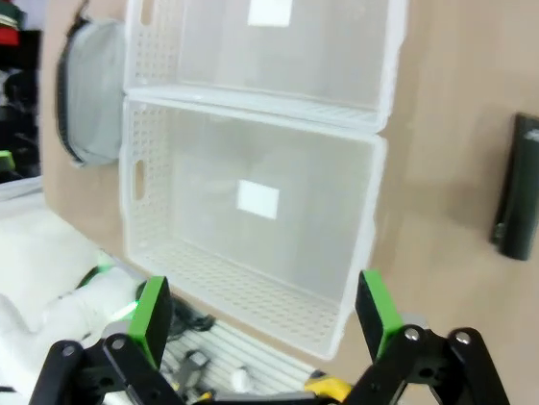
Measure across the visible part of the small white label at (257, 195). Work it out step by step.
Actual span ≈ 3.4 cm
Edge pixels: (253, 213), (261, 185)
Apparent span = sqrt((261 - 253)^2 + (213 - 185)^2) = 29 px
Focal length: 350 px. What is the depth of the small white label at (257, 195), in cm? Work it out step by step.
Distance from the camera = focal length * actual span / apparent span = 350 * 3.4 / 29 = 41.0 cm
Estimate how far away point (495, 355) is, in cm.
27.2
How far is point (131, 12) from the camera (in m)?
0.344
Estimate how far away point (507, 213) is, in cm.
22.2
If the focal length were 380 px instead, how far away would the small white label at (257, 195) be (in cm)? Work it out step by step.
Distance from the camera = focal length * actual span / apparent span = 380 * 3.4 / 29 = 44.6 cm
